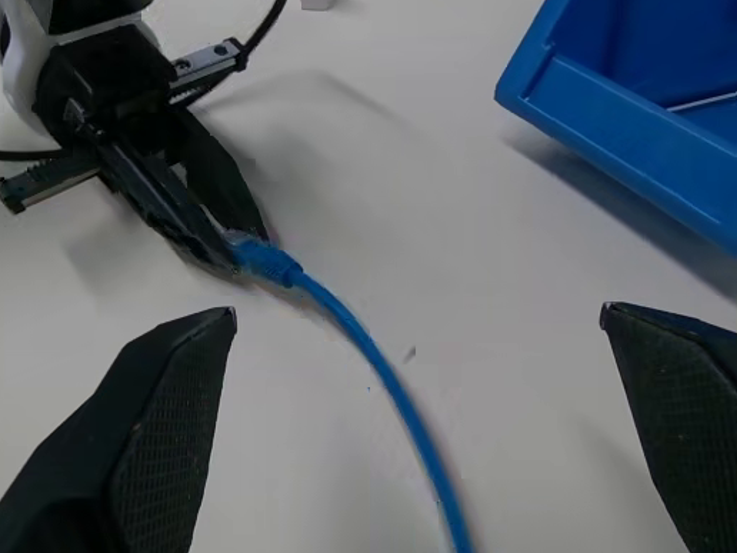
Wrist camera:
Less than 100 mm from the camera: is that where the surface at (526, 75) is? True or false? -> False
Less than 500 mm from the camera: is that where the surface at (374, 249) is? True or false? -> True
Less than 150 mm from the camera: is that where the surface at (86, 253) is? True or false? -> False
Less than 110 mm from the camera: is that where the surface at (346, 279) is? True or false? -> False
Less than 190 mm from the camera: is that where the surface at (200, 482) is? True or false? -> True
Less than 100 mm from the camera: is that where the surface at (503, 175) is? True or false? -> False
